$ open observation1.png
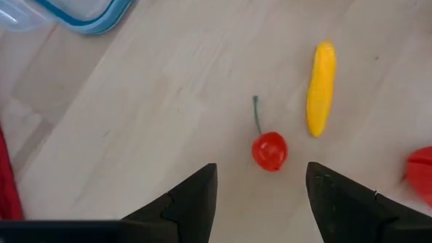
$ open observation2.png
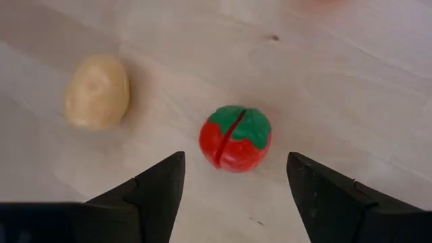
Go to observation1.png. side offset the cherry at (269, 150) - right: 1 cm
